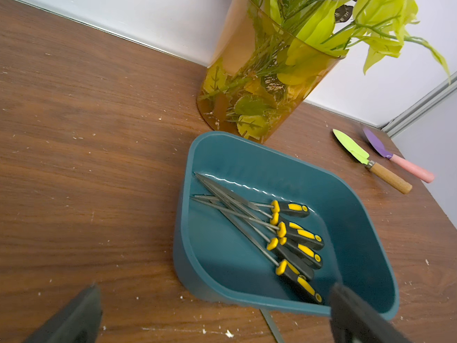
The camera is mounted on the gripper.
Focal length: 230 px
Question: Needed: the hand-frame displacement taking the fingertips to the amber vase at pixel (265, 70). Give it in centimeters. Digits only. Count left and up and forward as positive.
Answer: [-7.0, 4.6, 25.6]

